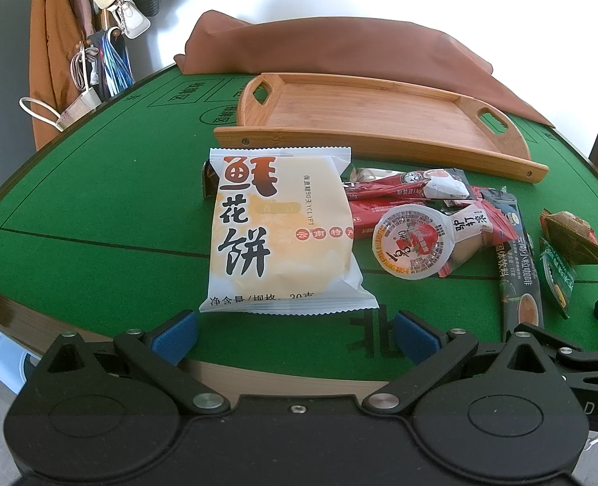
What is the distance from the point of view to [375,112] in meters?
0.365

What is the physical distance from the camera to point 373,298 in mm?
156

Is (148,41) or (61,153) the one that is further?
(148,41)

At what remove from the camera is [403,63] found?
51.7 cm

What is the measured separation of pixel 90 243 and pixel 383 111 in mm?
375

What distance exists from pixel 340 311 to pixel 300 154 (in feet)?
0.331

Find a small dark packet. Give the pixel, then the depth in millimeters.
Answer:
(205, 181), 221 millimeters

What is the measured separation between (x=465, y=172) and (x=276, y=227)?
9.12 inches

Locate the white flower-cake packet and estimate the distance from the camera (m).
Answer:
(275, 233), 0.165 m

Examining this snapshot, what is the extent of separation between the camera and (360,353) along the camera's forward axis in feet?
0.478

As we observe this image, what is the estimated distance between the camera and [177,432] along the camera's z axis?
0.156 ft

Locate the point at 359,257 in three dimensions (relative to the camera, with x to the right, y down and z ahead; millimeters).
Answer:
(39, 9, 192)

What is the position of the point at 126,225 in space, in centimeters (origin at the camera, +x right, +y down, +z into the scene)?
(-14.1, -1.4, 21.5)

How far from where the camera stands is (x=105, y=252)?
194 mm

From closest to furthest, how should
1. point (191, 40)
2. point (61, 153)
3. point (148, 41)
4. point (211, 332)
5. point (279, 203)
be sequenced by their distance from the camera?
point (211, 332), point (279, 203), point (61, 153), point (191, 40), point (148, 41)

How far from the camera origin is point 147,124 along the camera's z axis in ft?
1.225

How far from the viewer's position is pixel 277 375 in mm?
126

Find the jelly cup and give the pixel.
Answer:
[409,245]

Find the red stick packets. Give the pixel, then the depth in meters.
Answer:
(394, 186), 0.220 meters

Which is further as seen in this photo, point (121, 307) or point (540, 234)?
point (540, 234)

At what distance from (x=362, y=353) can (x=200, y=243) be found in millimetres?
130
